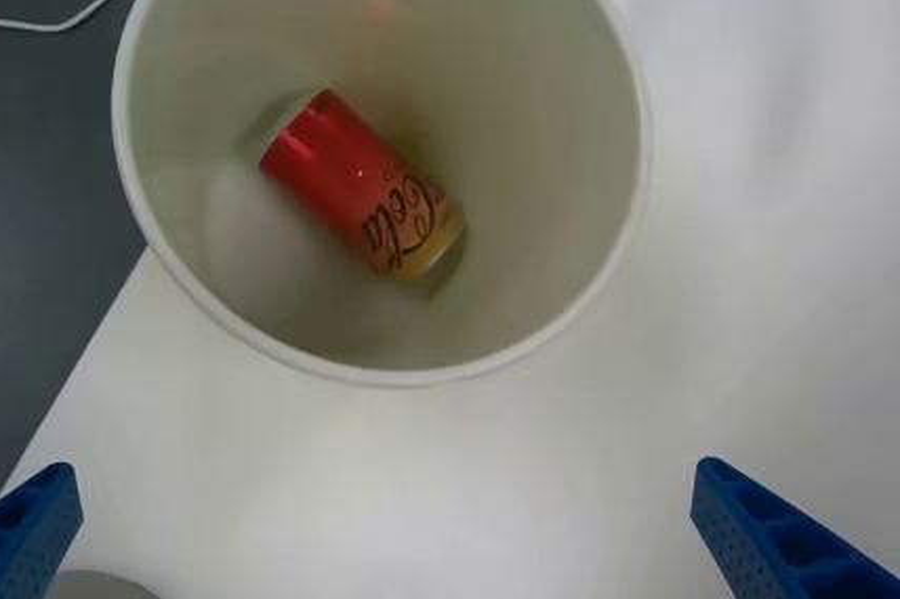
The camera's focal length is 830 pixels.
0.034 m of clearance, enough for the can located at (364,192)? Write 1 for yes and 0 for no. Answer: 0
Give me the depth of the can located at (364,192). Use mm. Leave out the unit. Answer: 468
